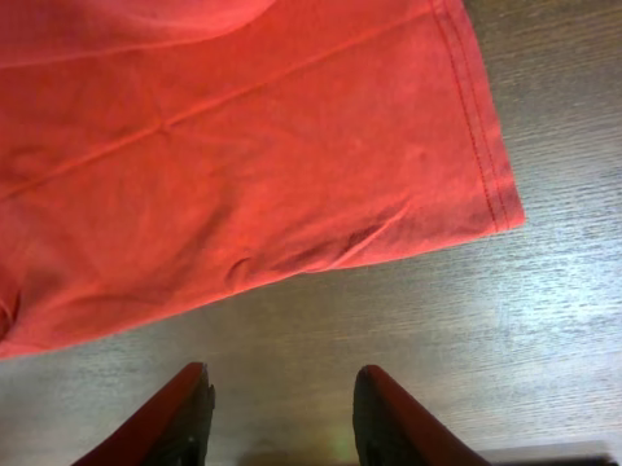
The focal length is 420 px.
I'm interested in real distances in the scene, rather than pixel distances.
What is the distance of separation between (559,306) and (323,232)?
0.497 feet

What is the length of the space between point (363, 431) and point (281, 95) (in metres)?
0.183

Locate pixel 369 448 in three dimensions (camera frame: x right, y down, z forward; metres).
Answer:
(0.011, 0.042, 0.084)

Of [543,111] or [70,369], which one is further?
[70,369]

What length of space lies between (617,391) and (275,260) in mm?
241

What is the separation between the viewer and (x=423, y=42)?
215 millimetres

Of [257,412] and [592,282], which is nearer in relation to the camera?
[592,282]

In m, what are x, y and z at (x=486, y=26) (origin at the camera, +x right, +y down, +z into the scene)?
(0.086, -0.102, 0.212)

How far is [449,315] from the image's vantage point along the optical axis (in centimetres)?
27.3

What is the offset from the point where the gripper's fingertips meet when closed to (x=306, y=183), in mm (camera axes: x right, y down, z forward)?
(4, -64, 150)

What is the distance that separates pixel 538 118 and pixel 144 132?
0.708 feet

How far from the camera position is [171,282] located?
27.5 centimetres

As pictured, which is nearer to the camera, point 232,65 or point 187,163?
point 232,65

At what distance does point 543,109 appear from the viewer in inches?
8.85

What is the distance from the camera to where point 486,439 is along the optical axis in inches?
12.24

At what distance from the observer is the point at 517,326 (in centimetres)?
27.4

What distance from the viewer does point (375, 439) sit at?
0.079 m

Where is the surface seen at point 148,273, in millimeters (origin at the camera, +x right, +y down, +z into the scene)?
(-109, 27, 273)

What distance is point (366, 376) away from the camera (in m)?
0.087

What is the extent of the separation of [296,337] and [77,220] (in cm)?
16.4

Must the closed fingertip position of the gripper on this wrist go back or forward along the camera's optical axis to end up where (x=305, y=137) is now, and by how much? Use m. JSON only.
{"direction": "forward", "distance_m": 0.141}

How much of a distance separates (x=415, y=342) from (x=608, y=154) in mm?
153

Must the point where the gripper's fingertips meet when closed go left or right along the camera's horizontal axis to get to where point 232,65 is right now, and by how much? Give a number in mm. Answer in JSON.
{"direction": "left", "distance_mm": 35}

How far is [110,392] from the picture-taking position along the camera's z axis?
0.317 metres

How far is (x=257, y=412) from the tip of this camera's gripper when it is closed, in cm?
24.4

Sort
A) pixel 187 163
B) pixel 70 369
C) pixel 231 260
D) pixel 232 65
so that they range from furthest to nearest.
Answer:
pixel 70 369, pixel 231 260, pixel 187 163, pixel 232 65

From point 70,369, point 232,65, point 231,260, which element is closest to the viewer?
point 232,65
